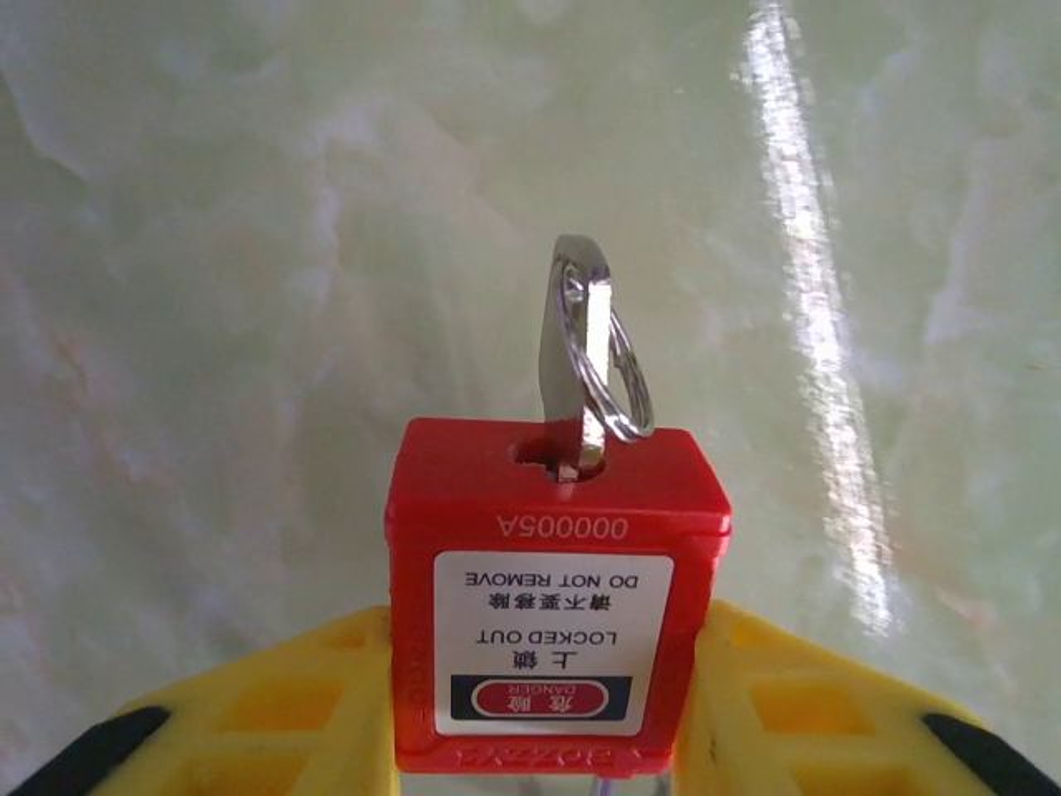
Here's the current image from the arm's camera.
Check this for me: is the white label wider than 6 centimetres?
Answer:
No.
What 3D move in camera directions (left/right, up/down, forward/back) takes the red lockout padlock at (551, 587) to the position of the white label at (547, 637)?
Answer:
Left by 0.0 centimetres, down by 0.7 centimetres and forward by 0.3 centimetres.
